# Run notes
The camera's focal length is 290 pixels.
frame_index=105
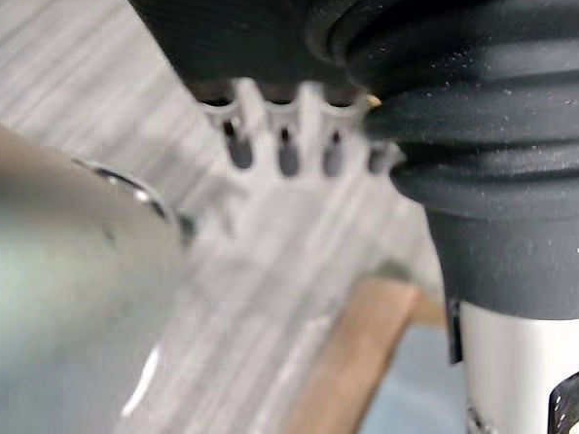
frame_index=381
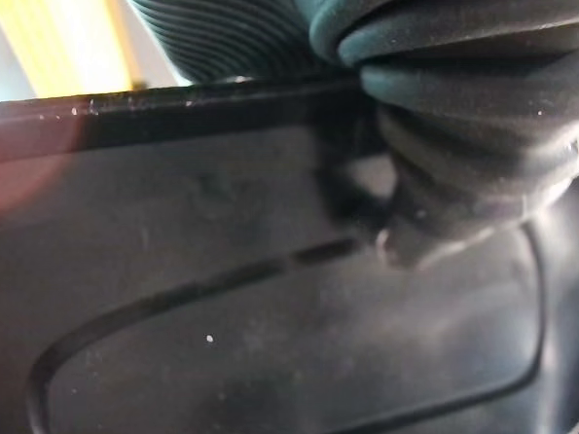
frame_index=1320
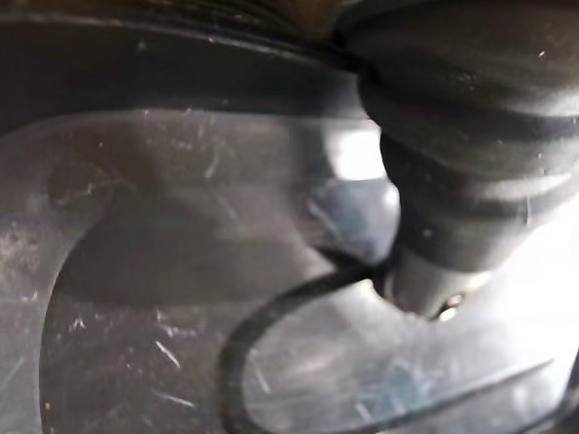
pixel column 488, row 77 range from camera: 6.0 centimeters.
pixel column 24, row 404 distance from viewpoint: 8.3 centimeters.
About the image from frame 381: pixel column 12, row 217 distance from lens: 6.9 centimeters.
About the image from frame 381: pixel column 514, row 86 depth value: 4.1 centimeters.
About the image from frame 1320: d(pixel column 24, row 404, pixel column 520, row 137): 14.6 centimeters.
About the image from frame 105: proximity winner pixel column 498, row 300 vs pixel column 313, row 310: Pixel column 498, row 300.
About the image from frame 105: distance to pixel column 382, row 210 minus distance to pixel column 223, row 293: 16.3 centimeters.
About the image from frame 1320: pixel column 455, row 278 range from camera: 8.5 centimeters.
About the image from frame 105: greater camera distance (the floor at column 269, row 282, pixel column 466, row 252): The floor at column 269, row 282.
